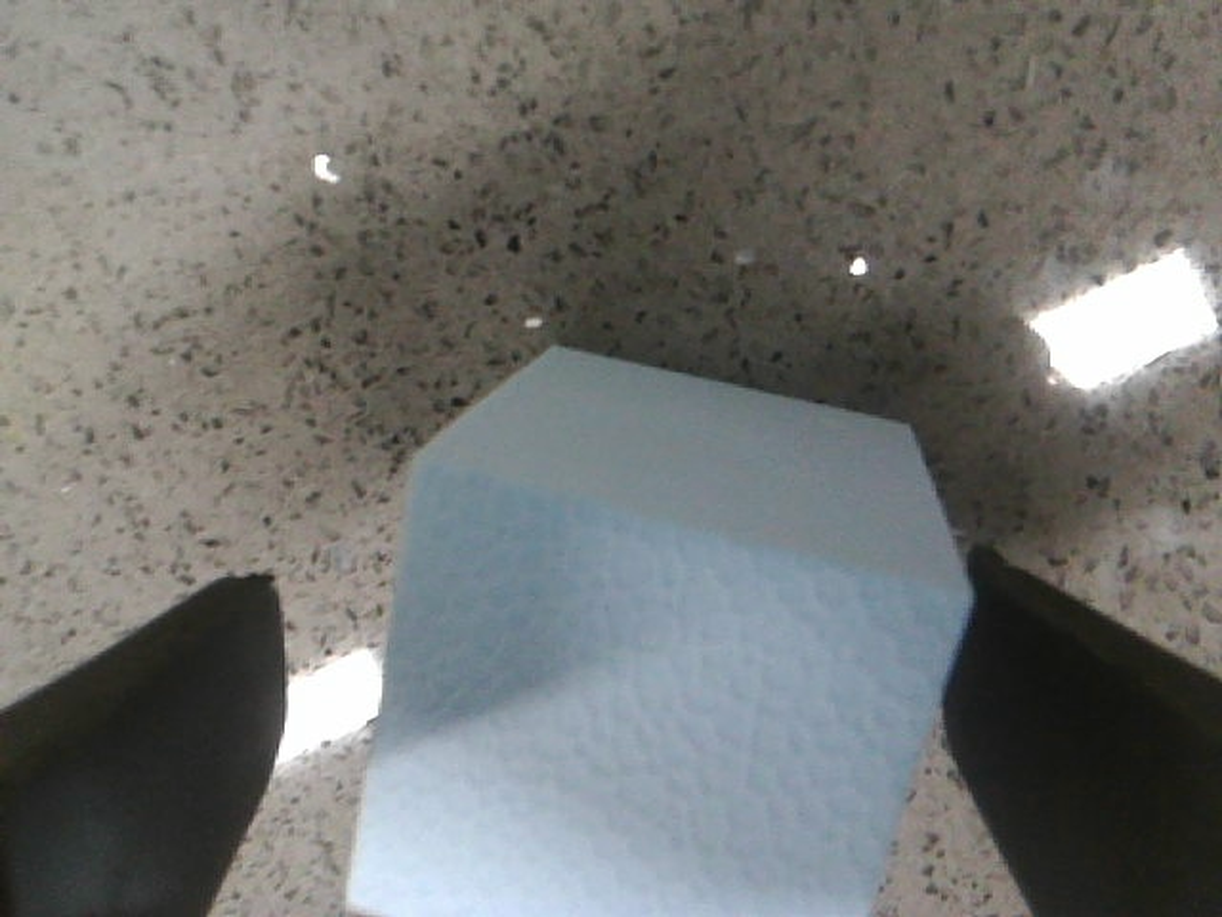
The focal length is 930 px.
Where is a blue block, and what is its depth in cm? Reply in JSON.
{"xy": [684, 597], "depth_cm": 9.7}
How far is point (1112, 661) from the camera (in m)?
0.076
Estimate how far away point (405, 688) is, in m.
0.106
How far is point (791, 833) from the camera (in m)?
0.101
